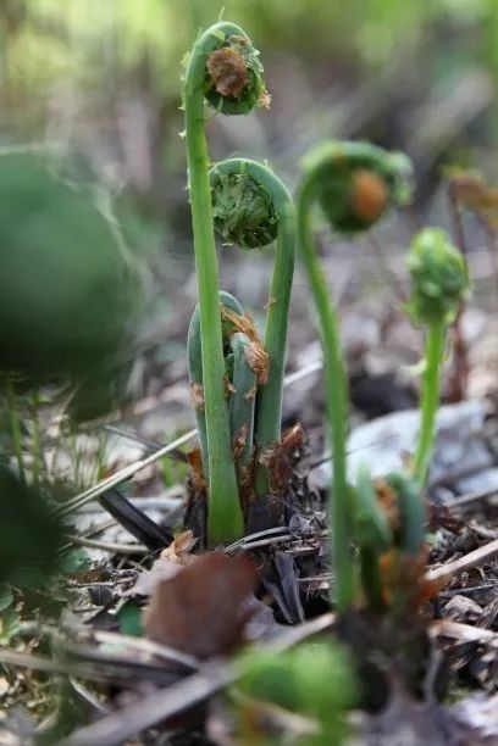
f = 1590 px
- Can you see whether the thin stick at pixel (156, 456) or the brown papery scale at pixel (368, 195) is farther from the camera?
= thin stick
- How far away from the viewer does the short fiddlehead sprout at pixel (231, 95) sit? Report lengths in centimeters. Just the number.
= 52
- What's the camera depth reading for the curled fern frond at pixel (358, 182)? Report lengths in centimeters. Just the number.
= 45
